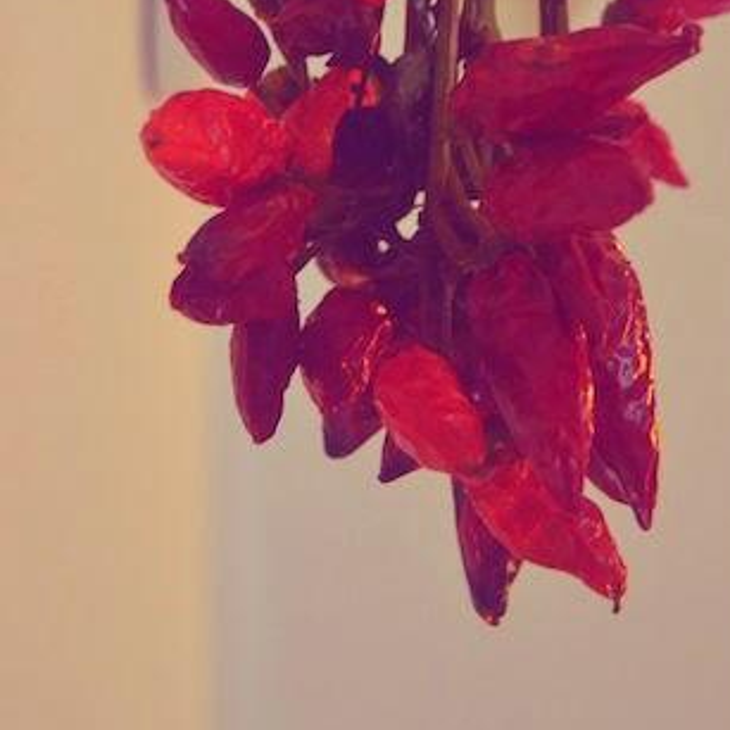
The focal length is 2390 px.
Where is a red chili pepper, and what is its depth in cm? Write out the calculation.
Pixel: (614, 367)
Edge pixels: (590, 236), (645, 526)
Apparent size = sqrt((645 - 590)^2 + (526 - 236)^2) = 295 px
Physical size ≈ 4.7 cm
Distance = focal length * physical size / apparent size = 2390 * 4.7 / 295 = 38.1 cm
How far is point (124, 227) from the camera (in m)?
0.492
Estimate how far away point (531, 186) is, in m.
0.373
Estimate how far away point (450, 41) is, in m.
0.386
